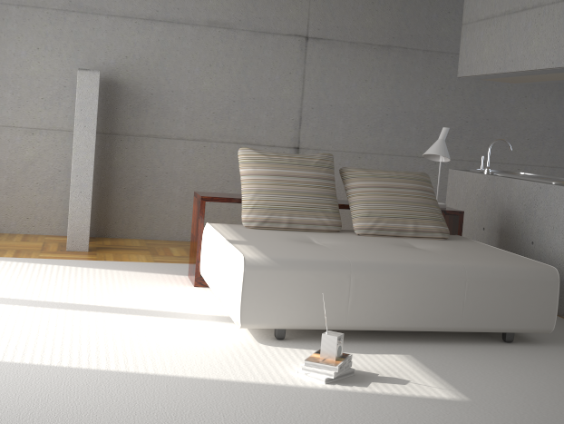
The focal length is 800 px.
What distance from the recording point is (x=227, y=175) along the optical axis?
28.6 feet

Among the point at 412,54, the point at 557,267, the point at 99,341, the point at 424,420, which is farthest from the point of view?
the point at 412,54

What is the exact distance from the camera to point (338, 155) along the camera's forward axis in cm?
898

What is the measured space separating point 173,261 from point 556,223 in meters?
3.36

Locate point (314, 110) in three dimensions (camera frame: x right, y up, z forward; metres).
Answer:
(0.36, 1.13, 8.85)

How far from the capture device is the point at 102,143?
27.4ft

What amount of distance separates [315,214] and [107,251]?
2.47 meters

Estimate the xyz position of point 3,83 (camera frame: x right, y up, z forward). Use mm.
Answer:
(-2808, 1289, 8052)

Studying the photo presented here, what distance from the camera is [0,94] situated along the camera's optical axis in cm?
806

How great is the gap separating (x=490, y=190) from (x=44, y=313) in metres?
4.26

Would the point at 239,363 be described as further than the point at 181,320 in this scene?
No

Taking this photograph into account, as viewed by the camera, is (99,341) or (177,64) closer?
(99,341)

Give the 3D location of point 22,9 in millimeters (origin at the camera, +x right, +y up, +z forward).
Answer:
(-2615, 2036, 8014)

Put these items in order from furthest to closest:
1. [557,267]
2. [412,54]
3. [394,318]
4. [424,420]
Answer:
1. [412,54]
2. [557,267]
3. [394,318]
4. [424,420]

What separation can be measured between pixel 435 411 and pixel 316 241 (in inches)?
80.9

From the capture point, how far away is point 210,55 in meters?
8.51

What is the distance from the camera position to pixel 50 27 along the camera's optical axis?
809 cm

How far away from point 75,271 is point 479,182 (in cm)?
383

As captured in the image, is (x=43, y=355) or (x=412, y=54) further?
(x=412, y=54)

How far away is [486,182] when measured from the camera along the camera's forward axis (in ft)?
24.8

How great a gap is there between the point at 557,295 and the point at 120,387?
9.66ft

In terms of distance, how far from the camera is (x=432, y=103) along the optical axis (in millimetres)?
9168

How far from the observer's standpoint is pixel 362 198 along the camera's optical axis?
248 inches
